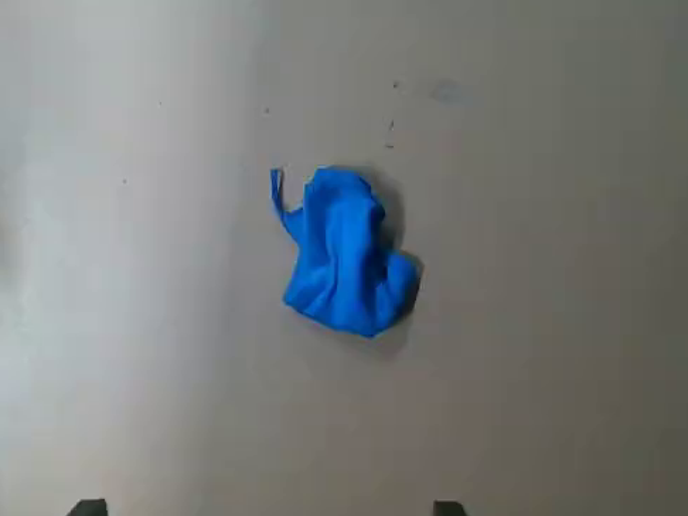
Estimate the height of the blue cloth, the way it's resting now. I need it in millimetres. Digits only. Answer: 46
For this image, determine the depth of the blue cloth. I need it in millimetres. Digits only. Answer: 512
